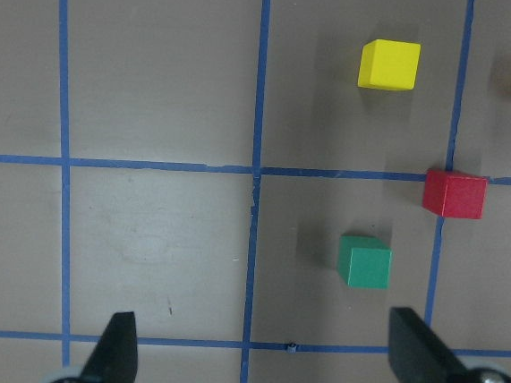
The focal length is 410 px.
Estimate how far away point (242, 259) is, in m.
0.536
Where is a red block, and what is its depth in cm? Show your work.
Location: (454, 194)
Endpoints: (452, 216), (457, 172)
Size in the image = √((457 - 452)² + (216 - 172)²) = 44 px
Actual size ≈ 5.2 cm
Depth = focal length · actual size / size in the image = 410 · 5.2 / 44 = 48.5 cm
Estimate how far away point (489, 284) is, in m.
0.544
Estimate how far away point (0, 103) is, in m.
0.504
